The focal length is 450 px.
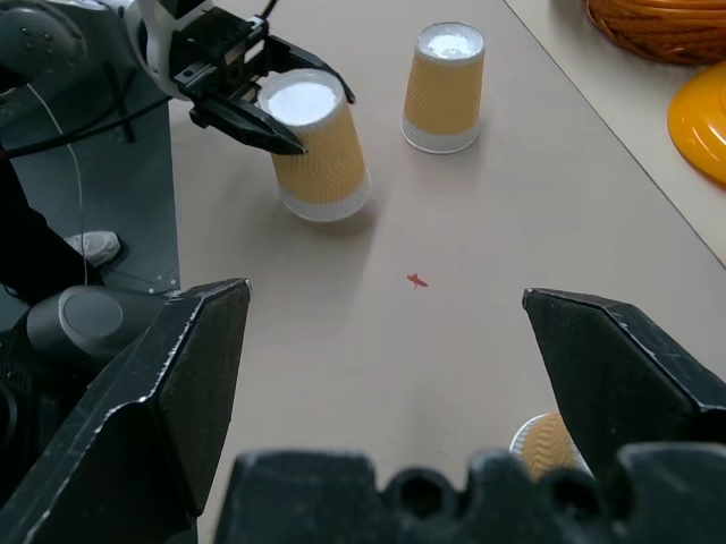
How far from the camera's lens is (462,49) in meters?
0.34

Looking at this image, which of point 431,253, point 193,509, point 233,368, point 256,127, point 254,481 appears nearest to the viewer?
point 254,481

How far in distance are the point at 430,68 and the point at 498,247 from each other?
146mm

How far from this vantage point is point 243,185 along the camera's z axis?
0.38m

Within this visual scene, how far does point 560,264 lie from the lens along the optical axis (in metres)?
0.33

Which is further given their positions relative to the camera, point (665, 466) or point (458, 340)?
point (458, 340)

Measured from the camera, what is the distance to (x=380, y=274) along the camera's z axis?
336 millimetres

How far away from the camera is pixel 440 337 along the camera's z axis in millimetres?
308

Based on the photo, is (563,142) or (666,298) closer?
(666,298)

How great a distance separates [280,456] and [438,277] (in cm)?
29.3

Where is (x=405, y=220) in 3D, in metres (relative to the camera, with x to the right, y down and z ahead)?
(0.039, -0.040, 0.362)

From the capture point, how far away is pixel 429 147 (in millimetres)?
394

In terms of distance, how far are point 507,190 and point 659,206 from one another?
0.395 feet

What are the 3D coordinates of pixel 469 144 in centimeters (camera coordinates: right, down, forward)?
(10.0, -11.3, 40.1)

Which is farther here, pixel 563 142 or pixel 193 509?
pixel 563 142

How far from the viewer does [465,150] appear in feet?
1.31

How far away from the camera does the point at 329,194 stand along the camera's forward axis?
1.102 feet

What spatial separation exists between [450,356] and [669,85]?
0.36 meters

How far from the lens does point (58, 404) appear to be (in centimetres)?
37.4

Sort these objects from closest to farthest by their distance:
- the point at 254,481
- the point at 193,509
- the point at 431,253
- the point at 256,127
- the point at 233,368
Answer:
1. the point at 254,481
2. the point at 193,509
3. the point at 233,368
4. the point at 256,127
5. the point at 431,253

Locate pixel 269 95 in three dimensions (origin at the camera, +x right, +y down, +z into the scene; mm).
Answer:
(-61, -121, 309)

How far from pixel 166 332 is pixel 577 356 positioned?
0.234ft

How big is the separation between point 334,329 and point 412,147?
189mm
